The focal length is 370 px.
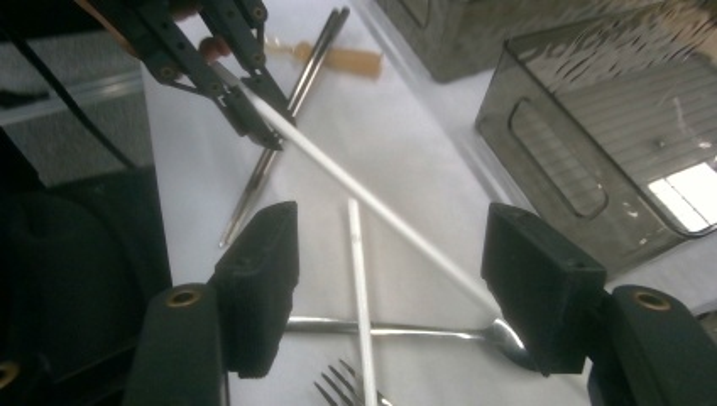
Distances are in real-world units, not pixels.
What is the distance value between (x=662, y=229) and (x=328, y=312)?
7.01 inches

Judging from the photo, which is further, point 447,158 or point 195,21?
point 195,21

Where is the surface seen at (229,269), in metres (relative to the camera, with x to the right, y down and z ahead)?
(-0.025, 0.013, 0.070)

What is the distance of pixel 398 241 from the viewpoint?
0.807ft

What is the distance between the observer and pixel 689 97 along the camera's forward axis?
31.9cm

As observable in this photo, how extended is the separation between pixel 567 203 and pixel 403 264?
0.354ft

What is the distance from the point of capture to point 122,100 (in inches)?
45.45

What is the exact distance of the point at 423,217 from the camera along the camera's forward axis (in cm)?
25.6

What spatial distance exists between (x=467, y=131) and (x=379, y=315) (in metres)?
0.165

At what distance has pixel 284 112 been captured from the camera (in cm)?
21.2

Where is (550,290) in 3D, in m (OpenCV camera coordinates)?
(0.038, 0.017, 0.073)

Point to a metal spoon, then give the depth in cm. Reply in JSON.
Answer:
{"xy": [406, 329], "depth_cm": 21.6}

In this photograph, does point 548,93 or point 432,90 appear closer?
point 548,93

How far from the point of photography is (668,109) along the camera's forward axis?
1.018 feet

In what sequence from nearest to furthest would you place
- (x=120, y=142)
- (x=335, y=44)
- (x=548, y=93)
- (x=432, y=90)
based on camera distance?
(x=548, y=93), (x=432, y=90), (x=335, y=44), (x=120, y=142)

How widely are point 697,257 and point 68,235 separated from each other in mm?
443

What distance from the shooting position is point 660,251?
187 millimetres

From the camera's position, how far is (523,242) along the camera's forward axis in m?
0.082
